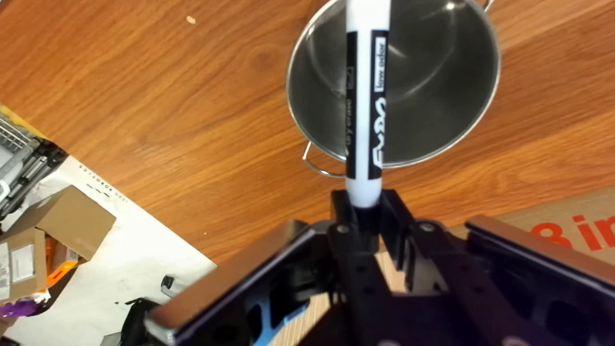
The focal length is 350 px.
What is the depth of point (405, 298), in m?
0.092
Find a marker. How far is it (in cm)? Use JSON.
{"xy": [362, 131], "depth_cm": 14.8}
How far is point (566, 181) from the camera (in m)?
0.271
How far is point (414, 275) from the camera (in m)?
0.121
